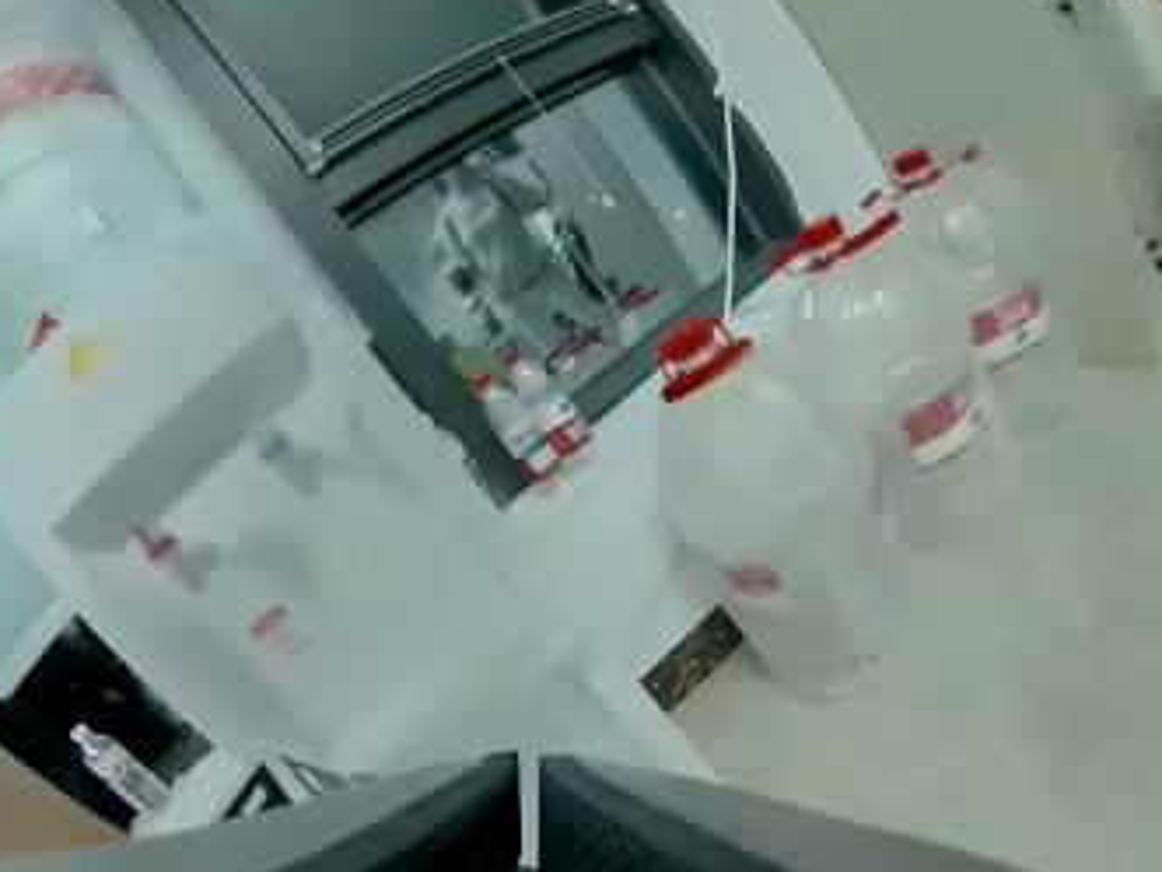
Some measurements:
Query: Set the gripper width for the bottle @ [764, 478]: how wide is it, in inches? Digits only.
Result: 9.7
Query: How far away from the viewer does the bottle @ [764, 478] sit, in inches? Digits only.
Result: 22.5
